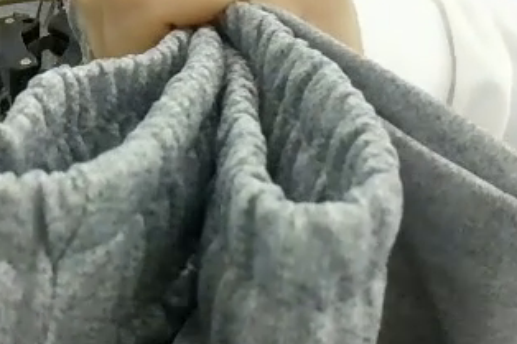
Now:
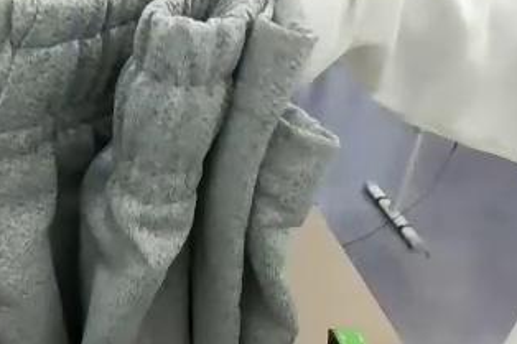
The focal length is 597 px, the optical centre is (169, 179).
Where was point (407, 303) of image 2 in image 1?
out of view
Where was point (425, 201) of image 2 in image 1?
hidden
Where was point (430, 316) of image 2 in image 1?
out of view
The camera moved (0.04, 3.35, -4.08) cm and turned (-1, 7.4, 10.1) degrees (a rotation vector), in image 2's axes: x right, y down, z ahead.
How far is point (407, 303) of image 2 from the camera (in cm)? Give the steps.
Same point in image 1: out of view, so can't triangulate
Estimated depth ≈ 206.3 cm
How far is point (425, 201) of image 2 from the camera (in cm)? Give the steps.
Same point in image 1: hidden, so can't triangulate
Estimated depth ≈ 270.3 cm
